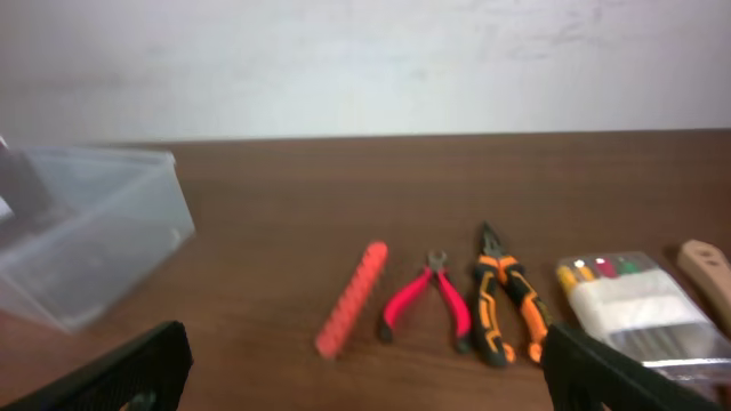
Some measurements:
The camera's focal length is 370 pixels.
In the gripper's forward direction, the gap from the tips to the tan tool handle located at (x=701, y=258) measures 7.2 in.
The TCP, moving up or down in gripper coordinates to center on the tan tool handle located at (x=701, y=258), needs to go 3.7 in down.
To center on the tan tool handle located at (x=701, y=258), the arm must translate right.
